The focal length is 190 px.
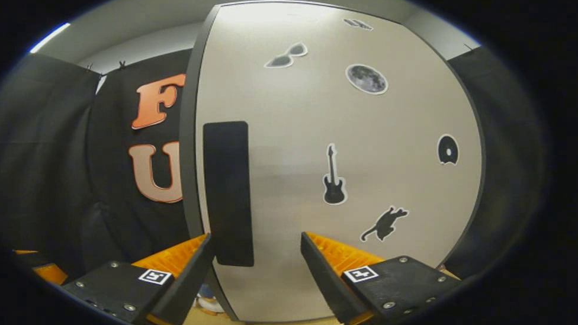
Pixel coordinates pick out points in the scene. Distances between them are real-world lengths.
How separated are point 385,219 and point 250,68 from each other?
209mm

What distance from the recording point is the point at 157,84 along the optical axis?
54.2cm

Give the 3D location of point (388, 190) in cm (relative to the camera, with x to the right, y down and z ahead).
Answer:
(9.7, 2.9, 16.1)

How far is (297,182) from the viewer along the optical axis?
0.154 metres

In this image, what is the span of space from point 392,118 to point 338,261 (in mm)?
151

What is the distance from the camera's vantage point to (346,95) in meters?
0.159

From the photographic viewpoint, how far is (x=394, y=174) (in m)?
0.161

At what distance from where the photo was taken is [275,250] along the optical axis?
0.153 meters

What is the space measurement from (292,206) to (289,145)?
5.8 centimetres

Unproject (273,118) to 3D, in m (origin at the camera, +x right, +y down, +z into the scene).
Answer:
(-0.012, -0.042, 0.153)

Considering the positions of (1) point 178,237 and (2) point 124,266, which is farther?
(1) point 178,237

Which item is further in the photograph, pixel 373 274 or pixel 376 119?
pixel 376 119

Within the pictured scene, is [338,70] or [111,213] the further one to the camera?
[111,213]

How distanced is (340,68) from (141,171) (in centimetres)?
71.1

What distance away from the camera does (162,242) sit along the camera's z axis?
545 millimetres

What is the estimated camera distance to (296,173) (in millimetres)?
154

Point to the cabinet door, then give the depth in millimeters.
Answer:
(337, 171), 157 millimeters

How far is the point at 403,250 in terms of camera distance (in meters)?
0.162
